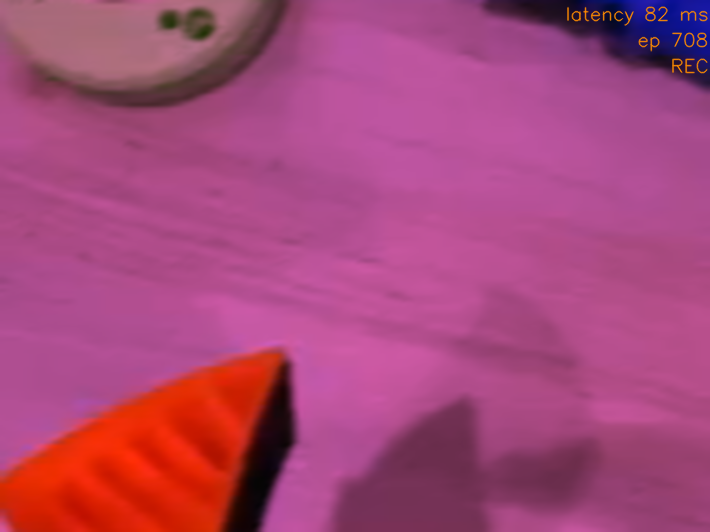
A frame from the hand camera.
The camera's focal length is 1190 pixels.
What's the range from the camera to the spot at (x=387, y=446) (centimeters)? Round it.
35
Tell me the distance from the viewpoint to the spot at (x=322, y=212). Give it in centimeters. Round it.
36
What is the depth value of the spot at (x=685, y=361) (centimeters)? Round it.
34
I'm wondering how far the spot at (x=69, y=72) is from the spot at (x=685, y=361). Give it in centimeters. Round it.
20
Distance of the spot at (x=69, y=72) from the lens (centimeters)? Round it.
36
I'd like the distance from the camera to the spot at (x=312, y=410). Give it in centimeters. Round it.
36
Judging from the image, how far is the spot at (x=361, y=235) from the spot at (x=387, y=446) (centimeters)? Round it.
6
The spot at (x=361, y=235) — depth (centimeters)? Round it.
36
